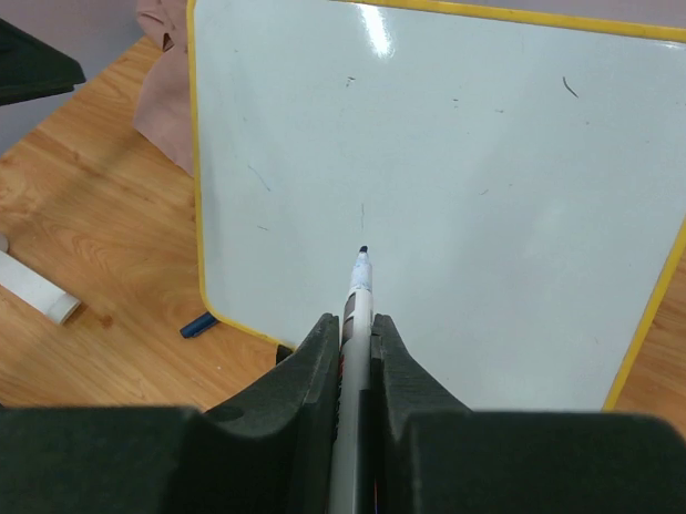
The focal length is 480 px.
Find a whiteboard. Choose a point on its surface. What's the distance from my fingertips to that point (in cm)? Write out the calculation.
Where the fingertips would meet: pixel (358, 326), depth: about 14.9 cm
Whiteboard: pixel (484, 146), depth: about 27.9 cm
Ahead = object depth - fingertip depth = 27.9 - 14.9 = 13.0 cm
Right of the fingertips: about 6.9 cm
Down from the fingertips: about -8.8 cm
Total distance = sqrt(ahead^2 + right^2 + down^2) = sqrt(13.0^2 + 6.9^2 + (-8.8)^2) = 17.1 cm
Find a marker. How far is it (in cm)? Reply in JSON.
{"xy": [357, 309], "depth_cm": 14.5}
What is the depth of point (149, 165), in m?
0.59
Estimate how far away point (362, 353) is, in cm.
10.6
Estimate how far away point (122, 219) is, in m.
0.55
